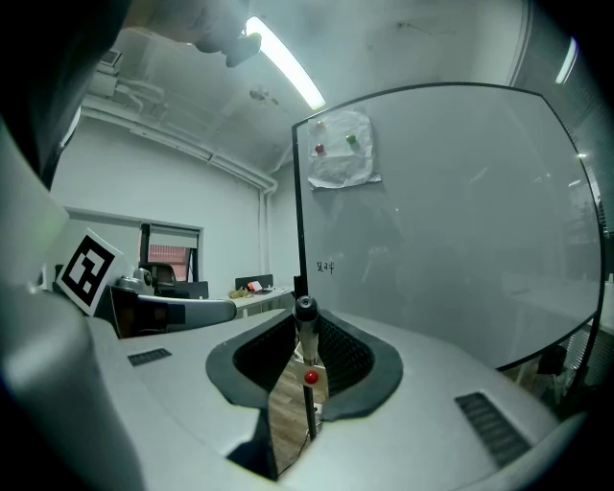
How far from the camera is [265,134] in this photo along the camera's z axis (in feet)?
7.56

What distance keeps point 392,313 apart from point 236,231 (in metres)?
2.47

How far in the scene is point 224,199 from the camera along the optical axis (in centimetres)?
217.2

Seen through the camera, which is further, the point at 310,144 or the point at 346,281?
the point at 310,144

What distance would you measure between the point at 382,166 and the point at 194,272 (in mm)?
2487

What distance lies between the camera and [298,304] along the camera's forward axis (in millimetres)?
97

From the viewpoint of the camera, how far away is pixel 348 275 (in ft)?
1.14

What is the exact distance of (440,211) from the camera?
25.4 cm

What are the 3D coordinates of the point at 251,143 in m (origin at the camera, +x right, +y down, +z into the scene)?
(-1.078, -1.933, 2.417)

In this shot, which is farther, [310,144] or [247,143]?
[247,143]

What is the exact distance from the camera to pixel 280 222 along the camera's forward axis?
274.9 centimetres

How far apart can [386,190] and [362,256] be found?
0.17 m

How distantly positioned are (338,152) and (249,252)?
7.795 feet

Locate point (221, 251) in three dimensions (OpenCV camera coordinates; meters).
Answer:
(-1.319, 0.147, 2.039)

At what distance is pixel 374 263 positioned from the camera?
321 millimetres

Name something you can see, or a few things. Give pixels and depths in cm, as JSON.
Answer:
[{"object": "marker", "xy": [305, 315], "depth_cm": 9.5}]

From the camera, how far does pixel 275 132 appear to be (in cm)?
229.6

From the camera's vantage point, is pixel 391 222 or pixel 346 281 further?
pixel 346 281
